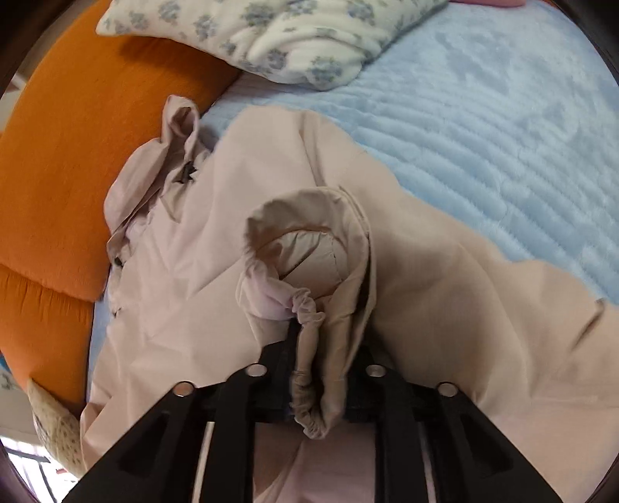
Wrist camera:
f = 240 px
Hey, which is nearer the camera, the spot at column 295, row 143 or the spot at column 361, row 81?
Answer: spot at column 295, row 143
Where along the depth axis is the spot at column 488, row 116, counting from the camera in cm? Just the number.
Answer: 11.5
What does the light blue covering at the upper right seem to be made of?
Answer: Quilted fabric
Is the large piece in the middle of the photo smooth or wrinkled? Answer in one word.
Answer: Wrinkled
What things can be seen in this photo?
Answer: A beige-pink garment held in a black gripper, a light blue quilted cover, orange cushions and a white pillow with a blue-grey floral pattern.
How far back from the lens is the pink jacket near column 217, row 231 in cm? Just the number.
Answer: 14.2
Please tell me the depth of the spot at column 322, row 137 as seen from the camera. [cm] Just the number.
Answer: 13.1
